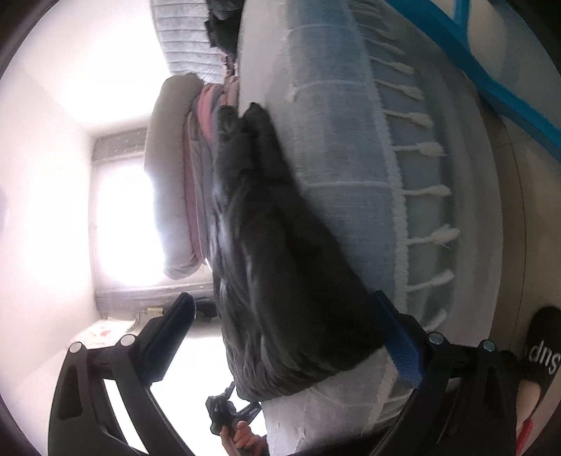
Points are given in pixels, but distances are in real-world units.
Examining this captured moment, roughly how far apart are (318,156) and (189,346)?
2.351 metres

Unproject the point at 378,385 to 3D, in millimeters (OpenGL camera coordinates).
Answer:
(72, -112, -117)

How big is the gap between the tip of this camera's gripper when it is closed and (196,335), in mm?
2477

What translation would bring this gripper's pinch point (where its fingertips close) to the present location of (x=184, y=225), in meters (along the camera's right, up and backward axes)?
(-0.423, 0.076, -0.752)

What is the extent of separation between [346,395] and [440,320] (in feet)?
0.303

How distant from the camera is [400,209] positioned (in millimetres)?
116

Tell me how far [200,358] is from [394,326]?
6.975 feet

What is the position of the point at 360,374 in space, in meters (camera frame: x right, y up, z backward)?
(0.055, -0.098, -0.120)

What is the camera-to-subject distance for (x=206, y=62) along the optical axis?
1.470m

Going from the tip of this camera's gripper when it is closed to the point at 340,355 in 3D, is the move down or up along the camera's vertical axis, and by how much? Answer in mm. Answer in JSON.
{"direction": "down", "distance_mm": 26}

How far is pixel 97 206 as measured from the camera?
7.375 ft

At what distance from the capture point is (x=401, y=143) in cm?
11.7

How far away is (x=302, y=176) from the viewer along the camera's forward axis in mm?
144

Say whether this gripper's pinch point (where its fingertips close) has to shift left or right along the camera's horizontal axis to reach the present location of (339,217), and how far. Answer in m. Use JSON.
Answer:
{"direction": "right", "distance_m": 0.034}

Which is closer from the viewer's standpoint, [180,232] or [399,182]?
[399,182]

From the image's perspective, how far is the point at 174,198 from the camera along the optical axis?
2.676 feet

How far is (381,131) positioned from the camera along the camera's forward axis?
118 mm

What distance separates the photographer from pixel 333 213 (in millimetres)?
129

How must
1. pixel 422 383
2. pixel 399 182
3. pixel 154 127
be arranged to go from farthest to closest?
1. pixel 154 127
2. pixel 399 182
3. pixel 422 383

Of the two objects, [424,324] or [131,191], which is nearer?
[424,324]

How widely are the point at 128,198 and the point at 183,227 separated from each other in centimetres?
228.7

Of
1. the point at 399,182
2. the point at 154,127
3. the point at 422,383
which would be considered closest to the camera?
the point at 422,383

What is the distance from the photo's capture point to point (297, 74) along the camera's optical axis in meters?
0.137

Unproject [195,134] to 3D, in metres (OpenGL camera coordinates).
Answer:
(-0.338, 0.396, -0.742)

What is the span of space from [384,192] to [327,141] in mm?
48

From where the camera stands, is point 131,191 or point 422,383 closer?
point 422,383

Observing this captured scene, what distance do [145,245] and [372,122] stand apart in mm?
2908
